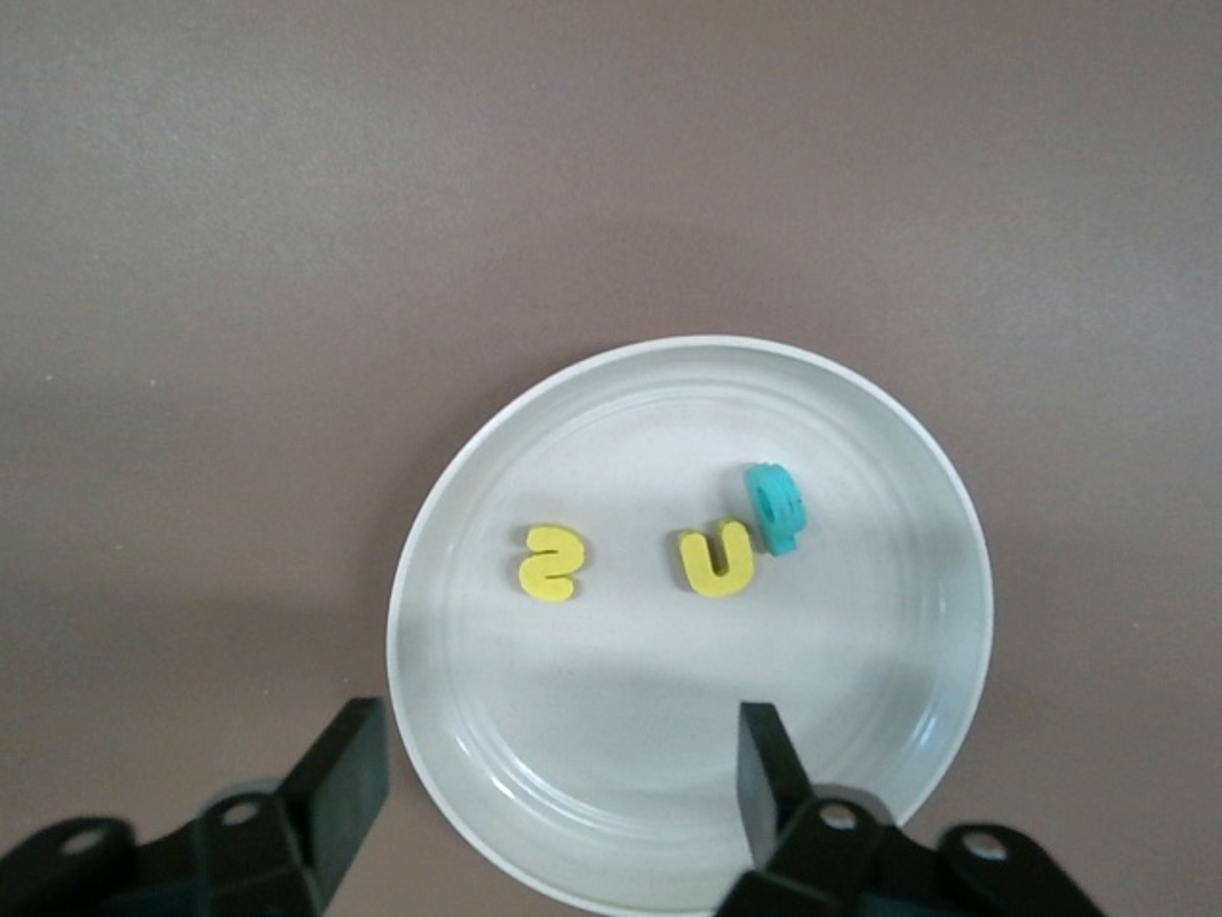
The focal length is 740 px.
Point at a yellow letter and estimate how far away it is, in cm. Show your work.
Location: (722, 577)
Edge pixels: (684, 568), (750, 552)
Size in pixels = sqrt((750 - 684)**2 + (568 - 552)**2) = 68 px
Actual size ~ 2.3 cm
Depth = focal length * actual size / size in pixels = 740 * 2.3 / 68 = 25.0 cm
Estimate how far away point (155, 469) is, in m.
0.240
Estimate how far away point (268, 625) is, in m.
0.250
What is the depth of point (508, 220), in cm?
24.0
